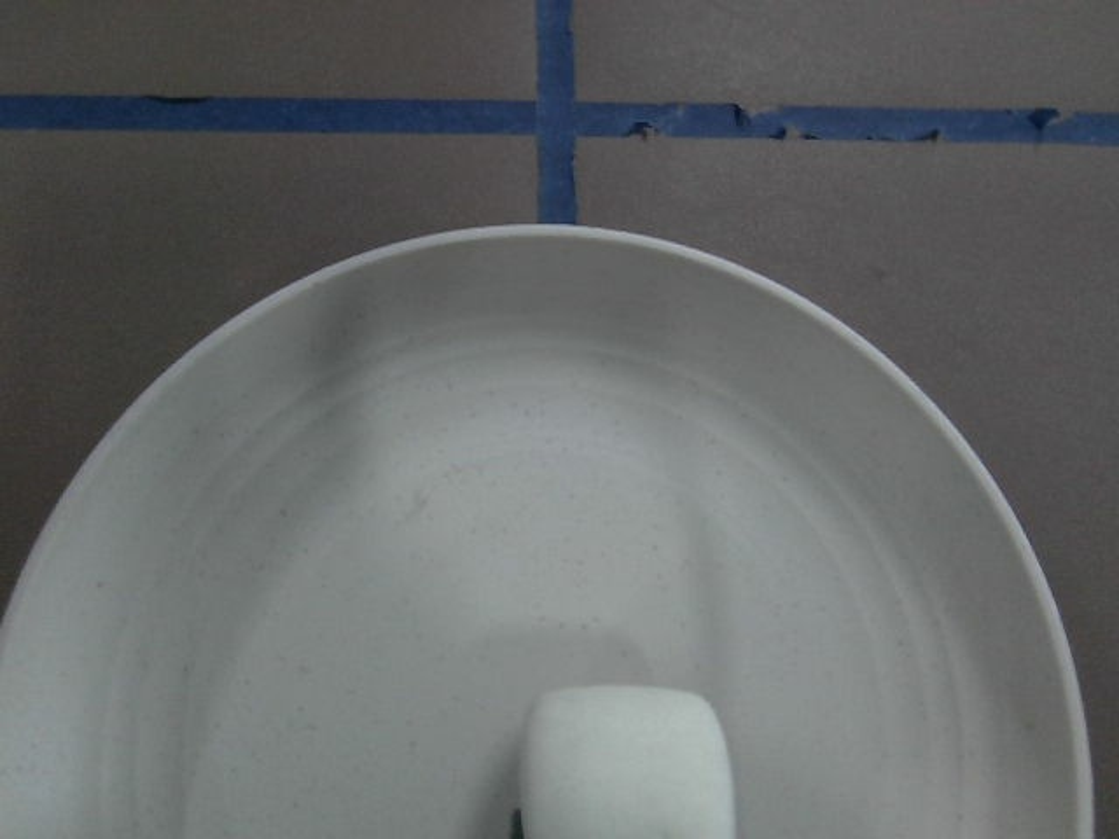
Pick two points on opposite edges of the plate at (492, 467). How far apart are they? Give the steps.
True size ~ 19.0 cm
Edge pixels: (44, 532), (1021, 532)
Apparent size = 1021 - 44 = 977 px
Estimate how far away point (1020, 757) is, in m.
0.161
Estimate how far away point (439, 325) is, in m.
0.181
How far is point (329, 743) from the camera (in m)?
0.167
